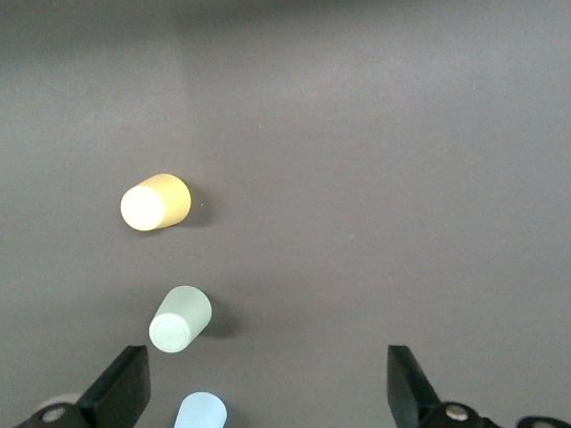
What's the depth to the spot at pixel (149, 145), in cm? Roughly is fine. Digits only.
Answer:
58
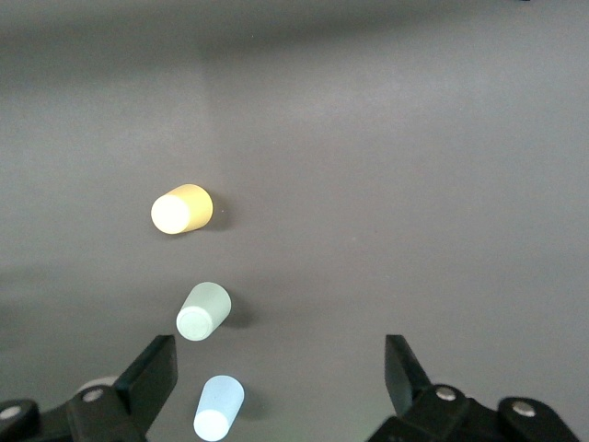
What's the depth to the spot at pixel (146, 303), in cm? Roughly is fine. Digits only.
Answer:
63
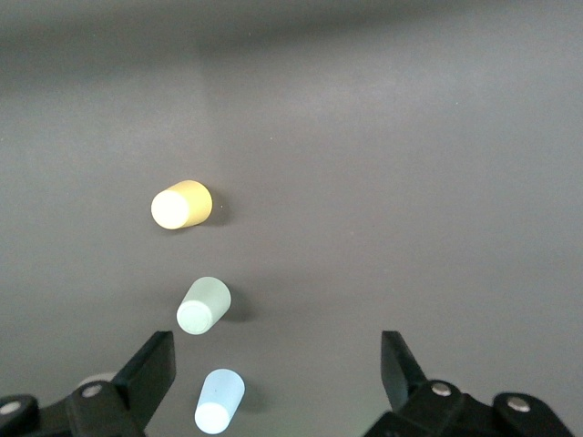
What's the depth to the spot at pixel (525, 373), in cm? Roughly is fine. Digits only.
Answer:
62
